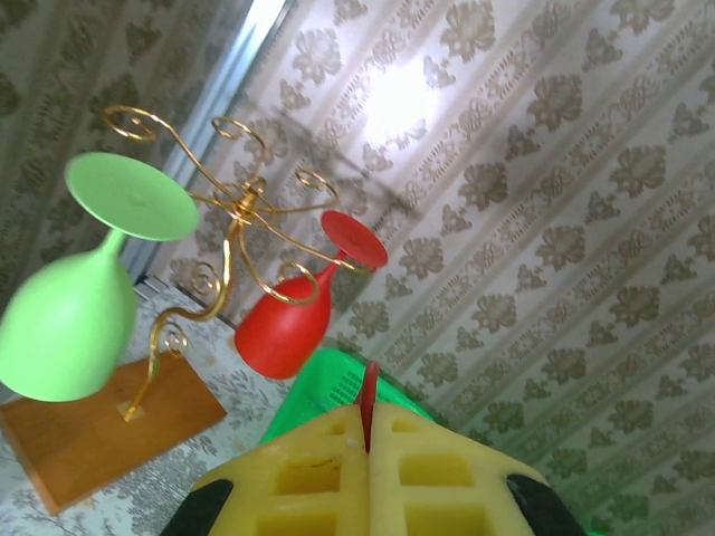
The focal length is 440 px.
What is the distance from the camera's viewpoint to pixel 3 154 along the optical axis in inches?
13.83

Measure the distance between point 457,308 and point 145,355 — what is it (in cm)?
44.9

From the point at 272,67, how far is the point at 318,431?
1.968 feet

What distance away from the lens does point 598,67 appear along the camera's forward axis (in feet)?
1.712

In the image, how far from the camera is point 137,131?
0.496m

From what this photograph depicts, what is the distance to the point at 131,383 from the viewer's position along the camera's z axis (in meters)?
0.521

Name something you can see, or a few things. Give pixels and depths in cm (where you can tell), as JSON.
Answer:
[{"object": "red goblet", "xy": [293, 324], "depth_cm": 41.7}, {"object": "thin red strand", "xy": [369, 385]}]

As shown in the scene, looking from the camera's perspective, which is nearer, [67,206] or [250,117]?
[67,206]

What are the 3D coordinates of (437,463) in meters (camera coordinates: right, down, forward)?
(0.013, 0.033, 0.072)

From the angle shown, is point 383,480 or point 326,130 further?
point 326,130

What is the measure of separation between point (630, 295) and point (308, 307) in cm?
47.8

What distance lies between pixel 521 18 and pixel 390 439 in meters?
0.582

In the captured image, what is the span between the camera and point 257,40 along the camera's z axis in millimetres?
543

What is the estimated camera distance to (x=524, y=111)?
0.554m

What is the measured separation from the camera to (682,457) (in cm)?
69.6

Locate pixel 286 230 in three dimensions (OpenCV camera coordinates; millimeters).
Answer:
(-115, -59, 670)

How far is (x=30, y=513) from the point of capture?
0.388m

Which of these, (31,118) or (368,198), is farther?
(368,198)
